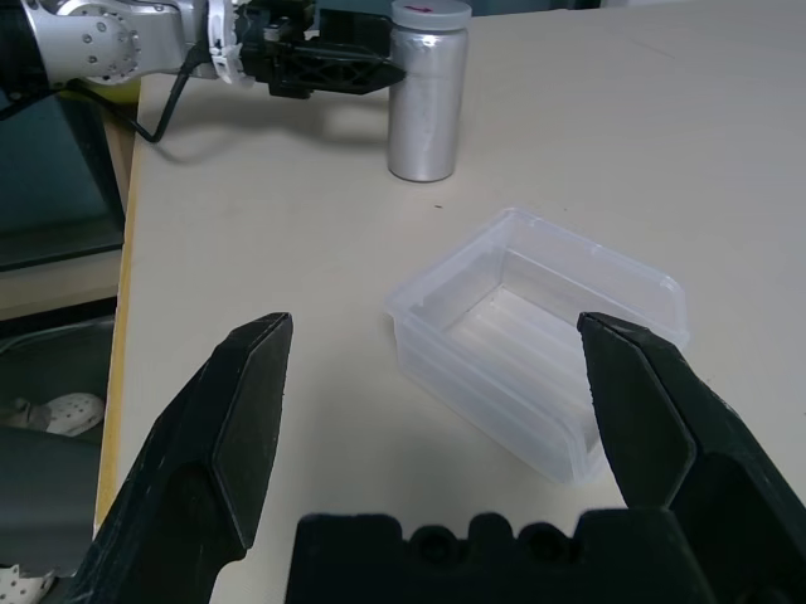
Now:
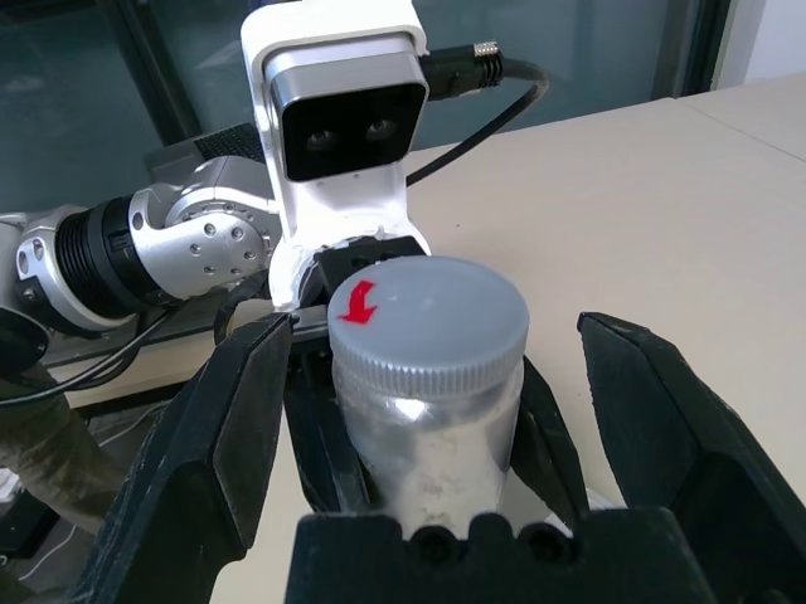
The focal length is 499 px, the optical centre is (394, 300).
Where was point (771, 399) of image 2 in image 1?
[647, 195]
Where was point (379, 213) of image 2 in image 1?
out of view
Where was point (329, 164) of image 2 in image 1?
out of view
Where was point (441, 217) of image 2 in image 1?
hidden
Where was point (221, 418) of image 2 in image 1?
on the gripper
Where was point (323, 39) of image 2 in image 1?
out of view
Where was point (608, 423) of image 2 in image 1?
on the gripper
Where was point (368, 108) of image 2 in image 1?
out of view
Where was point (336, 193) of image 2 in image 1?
out of view
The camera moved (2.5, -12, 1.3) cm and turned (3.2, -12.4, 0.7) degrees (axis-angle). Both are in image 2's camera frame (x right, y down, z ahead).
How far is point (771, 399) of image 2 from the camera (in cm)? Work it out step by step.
In image 1: (647, 195)
Lens distortion: small
With the camera's turn undone = (647, 195) rotated by (-3.2, 12.4, -0.7) degrees = (797, 206)
Parallax in y = 206 - 399 = -193 px
Pixels from centre = 206 - 300 = -94 px
Depth = (focal length * move down - pixels from centre * move ahead) / parallax = (499 * (-12) - (-94) * 1.3) / (-193) = (-5988 - (-122.2)) / (-193) = -5865.8 / (-193) = 30.4 cm
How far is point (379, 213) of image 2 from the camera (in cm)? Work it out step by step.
In image 1: out of view, so can't triangulate
Depth by eye ≈ 20.2 cm
